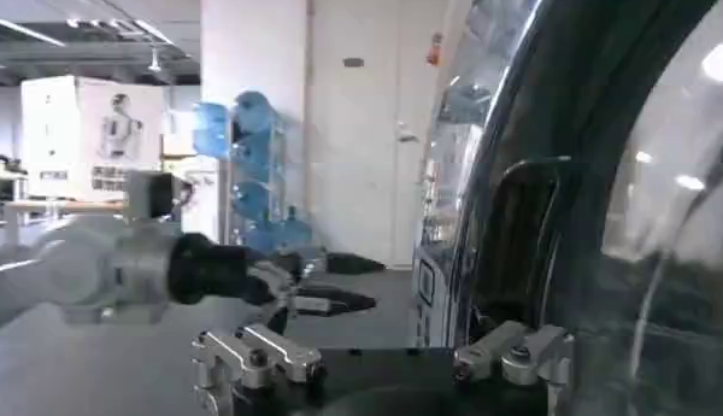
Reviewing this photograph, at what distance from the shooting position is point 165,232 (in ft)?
1.19

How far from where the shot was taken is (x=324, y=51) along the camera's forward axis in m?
2.98

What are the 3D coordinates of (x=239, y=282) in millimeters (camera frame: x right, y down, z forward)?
(-117, 71, 371)

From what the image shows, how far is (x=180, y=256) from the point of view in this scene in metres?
0.36

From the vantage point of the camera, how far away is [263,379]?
13.3 centimetres

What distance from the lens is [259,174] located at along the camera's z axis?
2793 millimetres

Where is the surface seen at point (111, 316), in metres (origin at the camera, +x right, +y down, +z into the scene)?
(-0.241, 0.104, 0.369)

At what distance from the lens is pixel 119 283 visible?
13.74 inches

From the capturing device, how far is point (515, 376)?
0.441 ft

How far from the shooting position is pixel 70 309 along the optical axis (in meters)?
0.35

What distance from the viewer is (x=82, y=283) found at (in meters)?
0.34

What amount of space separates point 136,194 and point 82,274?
0.08 meters

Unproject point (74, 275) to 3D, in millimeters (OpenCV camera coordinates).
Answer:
(-252, 59, 336)
